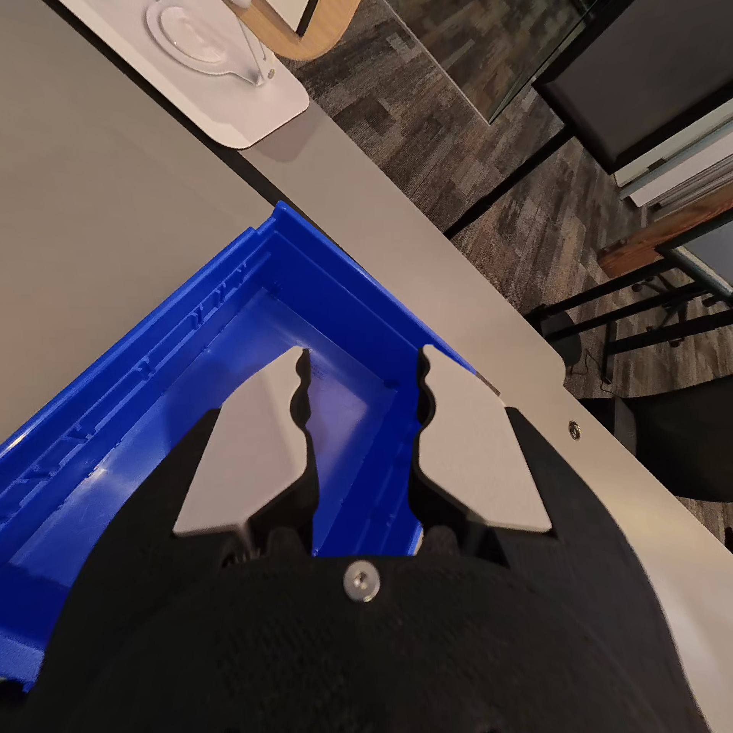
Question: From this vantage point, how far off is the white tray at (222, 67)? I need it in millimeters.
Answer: 340 mm

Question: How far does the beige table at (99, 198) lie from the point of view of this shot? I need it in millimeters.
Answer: 260 mm

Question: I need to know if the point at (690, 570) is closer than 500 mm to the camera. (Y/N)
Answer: N

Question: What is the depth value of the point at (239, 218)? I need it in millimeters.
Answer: 316 mm

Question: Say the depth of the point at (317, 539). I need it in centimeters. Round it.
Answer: 27 cm

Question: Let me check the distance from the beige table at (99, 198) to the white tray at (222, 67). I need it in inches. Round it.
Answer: 8 in

